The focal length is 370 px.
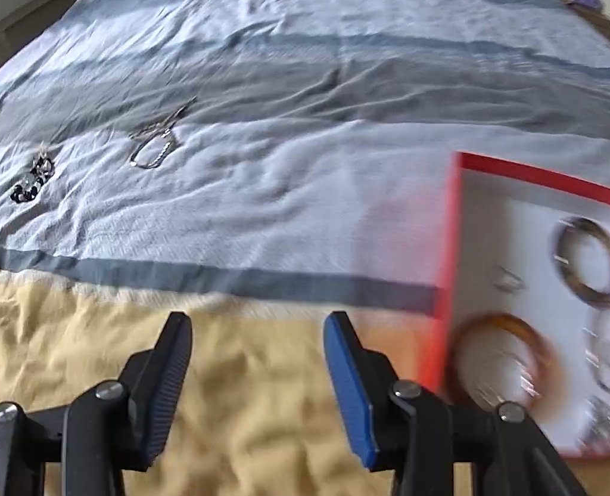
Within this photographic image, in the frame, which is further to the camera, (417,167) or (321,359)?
(417,167)

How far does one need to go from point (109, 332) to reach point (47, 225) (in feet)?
0.510

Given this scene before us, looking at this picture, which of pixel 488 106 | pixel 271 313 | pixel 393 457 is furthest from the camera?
pixel 488 106

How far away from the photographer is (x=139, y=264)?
261 millimetres

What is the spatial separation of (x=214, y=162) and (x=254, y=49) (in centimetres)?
26.1

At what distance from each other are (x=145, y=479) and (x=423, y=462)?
0.579 ft

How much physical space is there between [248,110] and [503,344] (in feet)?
1.081

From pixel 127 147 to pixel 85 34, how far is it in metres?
0.640

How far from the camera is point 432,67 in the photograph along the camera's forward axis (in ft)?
1.377

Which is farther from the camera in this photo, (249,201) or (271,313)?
(249,201)

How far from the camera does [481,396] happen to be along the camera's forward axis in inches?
7.65

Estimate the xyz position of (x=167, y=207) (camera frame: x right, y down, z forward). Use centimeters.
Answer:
(-11.6, -3.4, 29.5)

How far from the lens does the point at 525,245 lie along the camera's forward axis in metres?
0.249

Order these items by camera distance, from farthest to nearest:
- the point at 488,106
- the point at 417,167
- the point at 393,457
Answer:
1. the point at 488,106
2. the point at 417,167
3. the point at 393,457

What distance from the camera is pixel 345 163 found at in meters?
0.316

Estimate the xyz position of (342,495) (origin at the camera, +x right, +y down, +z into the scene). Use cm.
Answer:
(2.4, 13.3, 16.5)

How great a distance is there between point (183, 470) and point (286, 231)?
0.180 meters

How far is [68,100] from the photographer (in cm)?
44.6

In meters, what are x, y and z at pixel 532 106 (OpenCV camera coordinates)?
(0.282, -0.162, 0.356)

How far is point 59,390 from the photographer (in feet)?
0.627

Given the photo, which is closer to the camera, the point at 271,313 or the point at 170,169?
the point at 271,313

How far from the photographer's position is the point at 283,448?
0.182 meters

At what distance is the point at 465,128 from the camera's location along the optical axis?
13.08 inches
